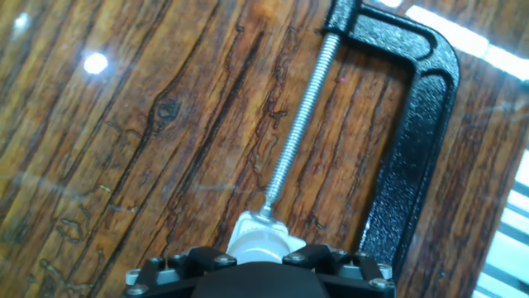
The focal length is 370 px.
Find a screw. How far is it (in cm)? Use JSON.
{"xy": [299, 116], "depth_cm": 32.7}
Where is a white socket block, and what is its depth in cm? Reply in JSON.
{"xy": [260, 240], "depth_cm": 22.1}
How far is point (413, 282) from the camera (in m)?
0.337
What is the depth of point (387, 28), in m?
0.338
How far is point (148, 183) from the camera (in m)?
0.345
